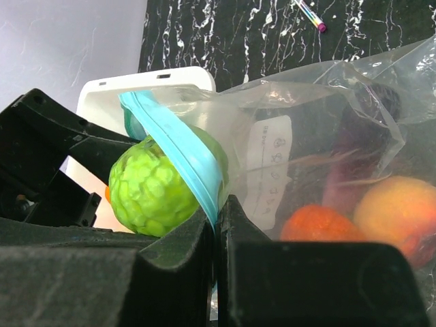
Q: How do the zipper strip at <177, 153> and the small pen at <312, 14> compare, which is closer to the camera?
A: Measured from the camera, the closer of the zipper strip at <177, 153> and the small pen at <312, 14> is the zipper strip.
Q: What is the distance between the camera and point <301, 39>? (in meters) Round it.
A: From the lens, point <301, 39> is about 0.44 meters away.
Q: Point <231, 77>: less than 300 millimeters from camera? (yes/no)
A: No.
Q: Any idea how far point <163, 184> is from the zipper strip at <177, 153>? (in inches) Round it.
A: The zipper strip at <177, 153> lies at a distance from point <163, 184> of about 2 inches.
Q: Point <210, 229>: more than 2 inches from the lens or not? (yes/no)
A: Yes.
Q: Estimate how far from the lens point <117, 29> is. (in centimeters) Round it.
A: Point <117, 29> appears at a camera distance of 78 centimeters.
